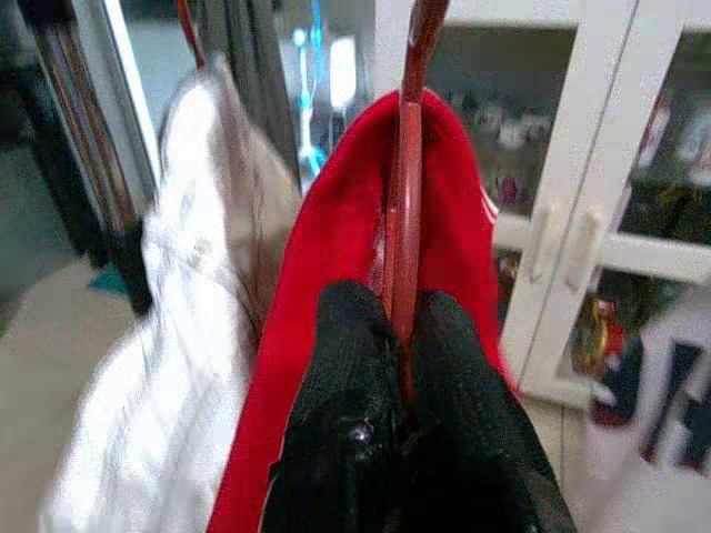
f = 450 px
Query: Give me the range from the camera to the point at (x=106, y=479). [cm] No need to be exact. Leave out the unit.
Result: 17
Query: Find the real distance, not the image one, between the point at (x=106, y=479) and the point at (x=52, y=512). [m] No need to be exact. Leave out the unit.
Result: 0.04
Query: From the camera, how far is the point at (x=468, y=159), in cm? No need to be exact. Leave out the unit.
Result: 12
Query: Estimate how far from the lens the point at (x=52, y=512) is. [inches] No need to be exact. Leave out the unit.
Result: 7
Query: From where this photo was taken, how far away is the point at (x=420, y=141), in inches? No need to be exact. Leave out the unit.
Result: 4
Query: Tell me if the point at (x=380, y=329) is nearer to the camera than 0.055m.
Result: no
